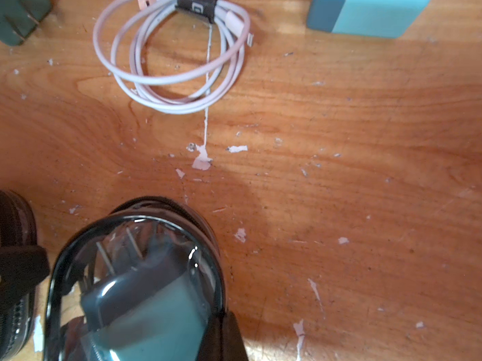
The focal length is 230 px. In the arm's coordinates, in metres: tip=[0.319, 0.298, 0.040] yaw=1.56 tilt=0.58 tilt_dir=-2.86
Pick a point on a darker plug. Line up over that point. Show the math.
Darker plug: pixel (4, 15)
Spot straight below the gripper: (233, 301)
Offset right in the image ≈ -0.140 m
Offset up in the image ≈ 0.157 m
Image right, in the arm's axes = (cos(yaw), sin(yaw)) = (cos(1.56), sin(1.56)) = (0.011, 1.000)
Image up, in the arm's axes = (-sin(yaw), cos(yaw)) = (-1.000, 0.011)
Move = offset right × image right + offset up × image up = -0.140 × (0.011, 1.000) + 0.157 × (-1.000, 0.011) = (-0.159, -0.138) m
Goal = tip + move = (0.319, 0.298) + (-0.159, -0.138) = (0.160, 0.160) m
Distance to move = √((-0.159)² + (-0.138)²) = 0.211 m
Already lined up (within 0.02 m)? 0.211 ≥ 0.02, so no
